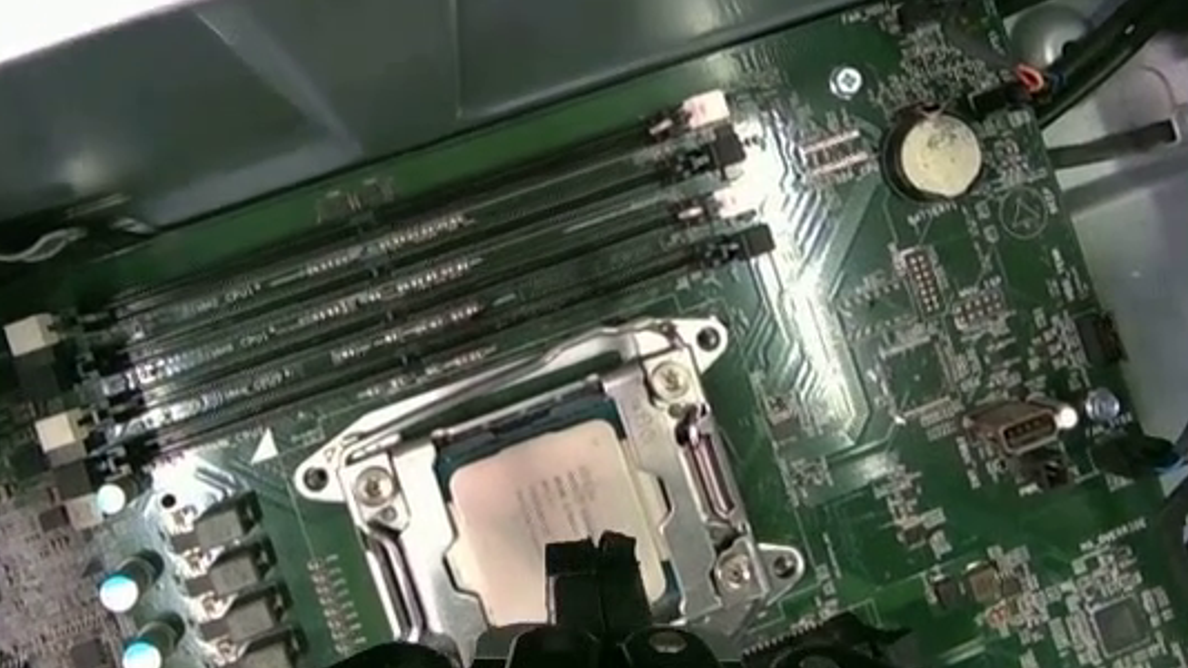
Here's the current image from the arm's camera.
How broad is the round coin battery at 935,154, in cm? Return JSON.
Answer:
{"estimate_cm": 2.4}
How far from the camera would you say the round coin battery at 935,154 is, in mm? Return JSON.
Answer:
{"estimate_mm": 206}
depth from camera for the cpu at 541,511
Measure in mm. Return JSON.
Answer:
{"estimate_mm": 193}
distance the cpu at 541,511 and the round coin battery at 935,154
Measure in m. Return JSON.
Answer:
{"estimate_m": 0.122}
